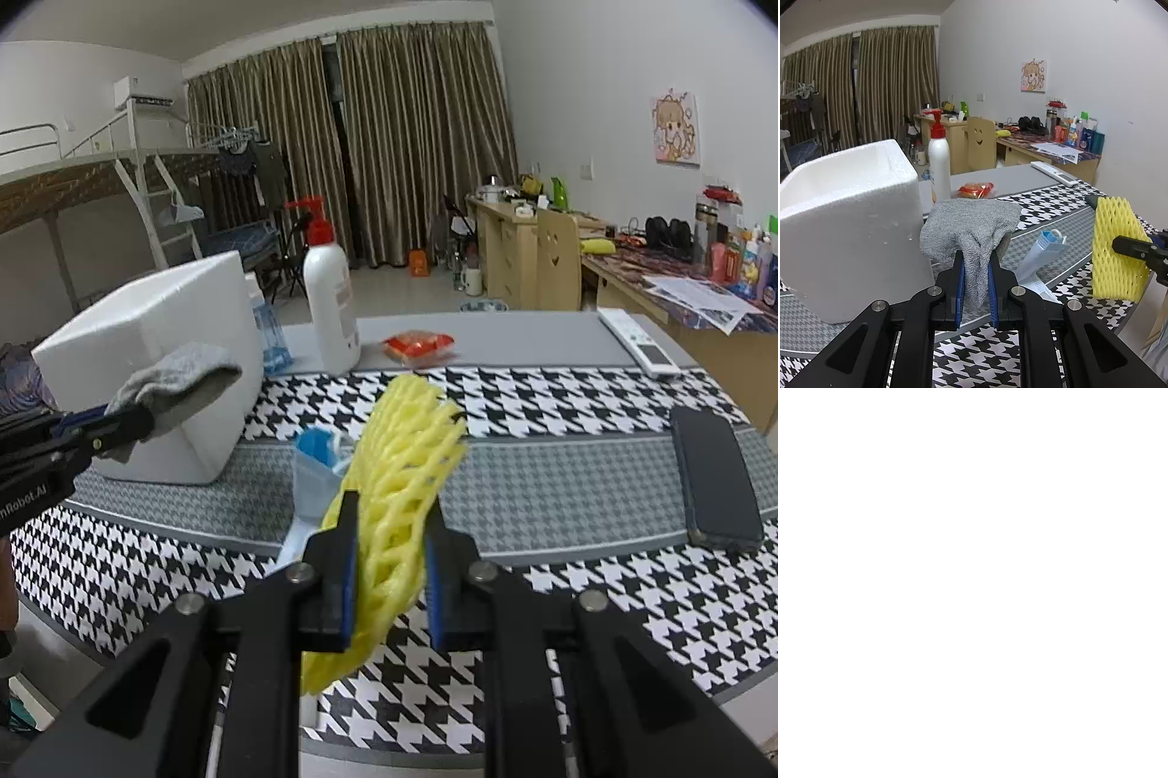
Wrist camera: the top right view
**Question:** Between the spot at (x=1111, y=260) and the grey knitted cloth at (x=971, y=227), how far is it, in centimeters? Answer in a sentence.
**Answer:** The grey knitted cloth at (x=971, y=227) and the spot at (x=1111, y=260) sit about 15.0 cm from each other.

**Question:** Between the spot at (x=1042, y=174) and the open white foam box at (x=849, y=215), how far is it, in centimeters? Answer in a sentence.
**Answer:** The open white foam box at (x=849, y=215) and the spot at (x=1042, y=174) sit about 55.6 cm from each other.

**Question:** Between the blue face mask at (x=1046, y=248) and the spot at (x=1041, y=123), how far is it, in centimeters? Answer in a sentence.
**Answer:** The spot at (x=1041, y=123) and the blue face mask at (x=1046, y=248) sit about 146.0 cm from each other.

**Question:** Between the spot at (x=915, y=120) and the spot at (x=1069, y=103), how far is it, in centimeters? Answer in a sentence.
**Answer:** The spot at (x=1069, y=103) and the spot at (x=915, y=120) sit about 281.0 cm from each other.

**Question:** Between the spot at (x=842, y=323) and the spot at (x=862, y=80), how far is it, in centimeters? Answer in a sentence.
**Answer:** The spot at (x=862, y=80) and the spot at (x=842, y=323) sit about 374.7 cm from each other.

